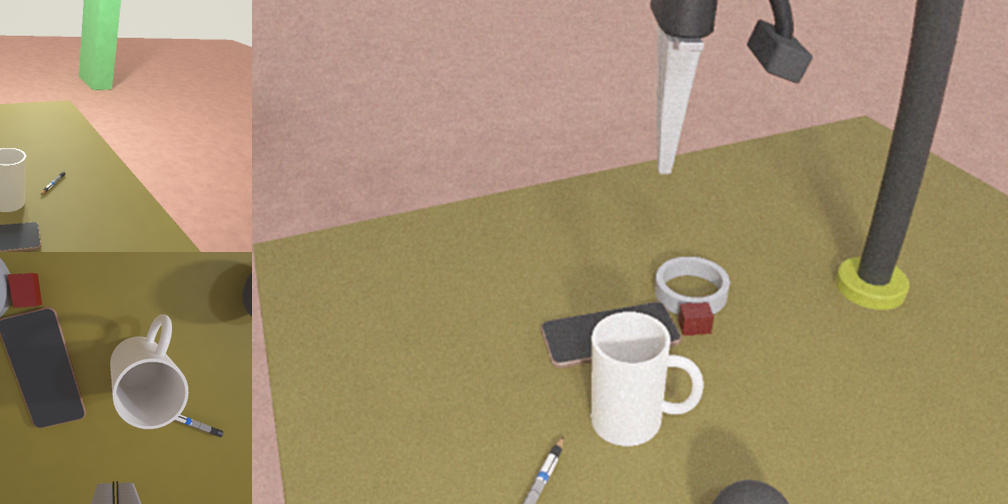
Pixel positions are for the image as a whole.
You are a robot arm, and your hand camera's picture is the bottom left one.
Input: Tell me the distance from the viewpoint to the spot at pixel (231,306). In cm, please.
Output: 35.8 centimeters
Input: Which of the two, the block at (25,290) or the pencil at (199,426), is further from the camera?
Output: The pencil
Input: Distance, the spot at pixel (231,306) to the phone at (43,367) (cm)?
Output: 25.1 centimeters
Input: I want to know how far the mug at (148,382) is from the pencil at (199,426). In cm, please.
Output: 9.9 centimeters
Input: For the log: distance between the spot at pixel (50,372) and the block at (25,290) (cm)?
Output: 10.5 centimeters
